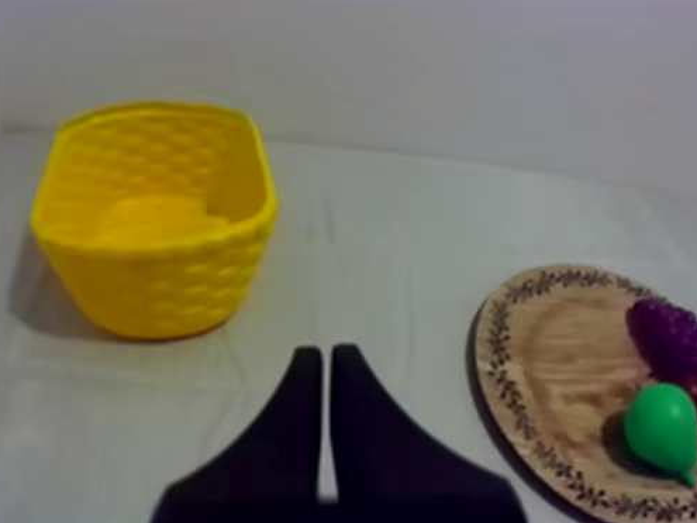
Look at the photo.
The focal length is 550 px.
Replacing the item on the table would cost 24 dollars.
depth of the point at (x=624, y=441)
~41.2 centimetres
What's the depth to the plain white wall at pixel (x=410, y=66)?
~67.4 centimetres
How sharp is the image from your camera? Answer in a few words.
Soft and somewhat blurry
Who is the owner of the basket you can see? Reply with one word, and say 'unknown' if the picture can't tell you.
Unknown
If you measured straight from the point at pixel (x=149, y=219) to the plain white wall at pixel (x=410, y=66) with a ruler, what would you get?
~38.0 centimetres
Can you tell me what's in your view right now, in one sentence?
A yellow basket stands on a pale surface on the left, a round wooden board with a patterned rim holds a green item and a purple item on the right, and dark gripper fingers are at the bottom.
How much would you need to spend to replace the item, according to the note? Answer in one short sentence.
It would cost 24 dollars.
